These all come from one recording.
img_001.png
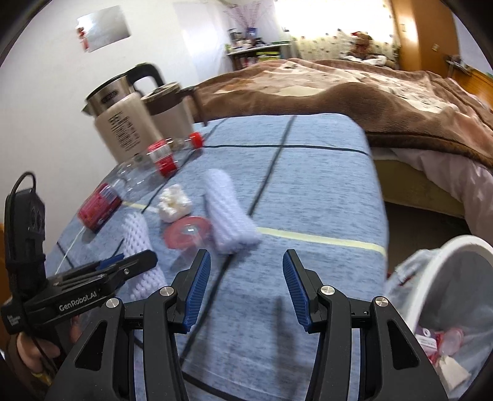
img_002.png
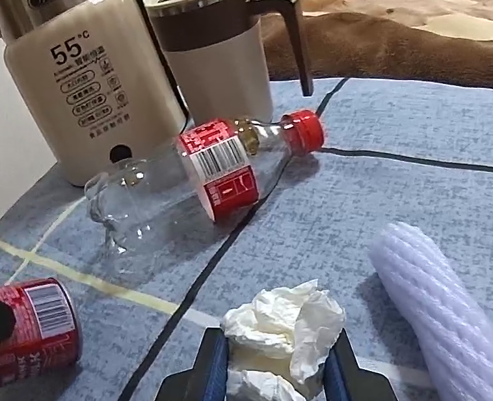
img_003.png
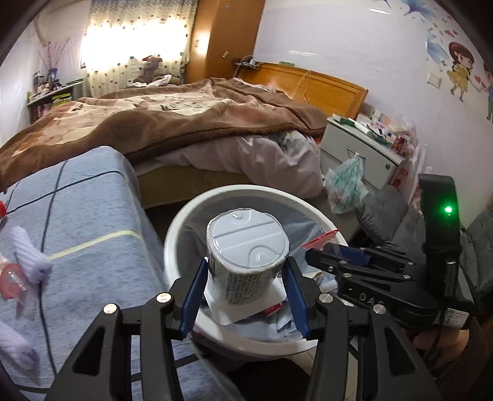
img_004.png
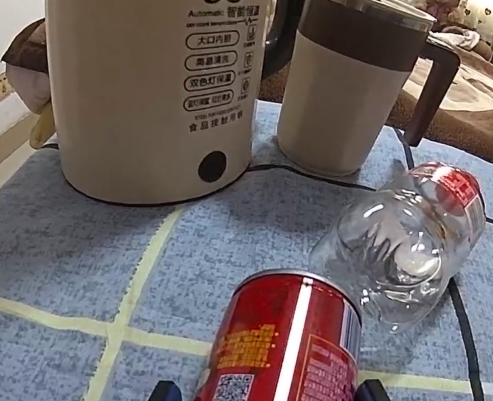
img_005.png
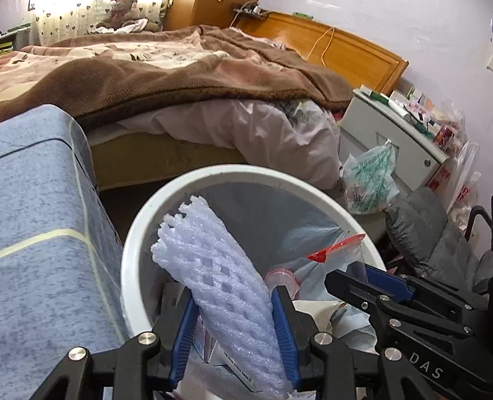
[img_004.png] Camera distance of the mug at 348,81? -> 23.6cm.
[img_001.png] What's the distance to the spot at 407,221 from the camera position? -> 45.4cm.
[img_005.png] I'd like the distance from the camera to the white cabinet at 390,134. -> 67.3cm.
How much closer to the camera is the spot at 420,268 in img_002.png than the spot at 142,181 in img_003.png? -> 38.2cm.
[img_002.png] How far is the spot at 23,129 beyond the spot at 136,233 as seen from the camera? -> 86.2cm.
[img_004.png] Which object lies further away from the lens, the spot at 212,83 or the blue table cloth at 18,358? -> The spot at 212,83.
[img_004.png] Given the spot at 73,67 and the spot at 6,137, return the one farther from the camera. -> The spot at 6,137.
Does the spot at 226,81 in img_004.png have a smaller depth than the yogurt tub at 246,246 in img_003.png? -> Nope.
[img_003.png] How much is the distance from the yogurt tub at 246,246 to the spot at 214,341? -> 9.9cm.
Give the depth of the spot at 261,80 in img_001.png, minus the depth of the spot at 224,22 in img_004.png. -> 67.5cm.
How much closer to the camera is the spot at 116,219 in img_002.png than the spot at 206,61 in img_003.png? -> 126.3cm.
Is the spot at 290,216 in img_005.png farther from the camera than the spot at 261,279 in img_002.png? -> Yep.
